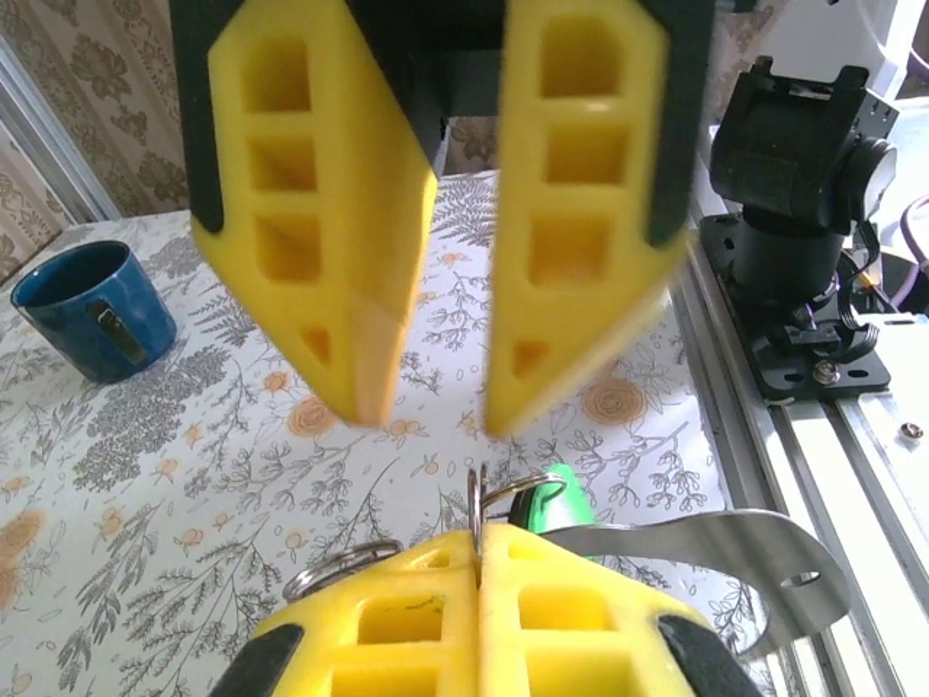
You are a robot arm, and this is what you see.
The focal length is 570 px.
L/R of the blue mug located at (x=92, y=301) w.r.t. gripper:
Left
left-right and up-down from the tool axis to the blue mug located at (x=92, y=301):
27.9 cm left, then 7.5 cm down
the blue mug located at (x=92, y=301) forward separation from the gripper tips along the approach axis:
31.3 cm
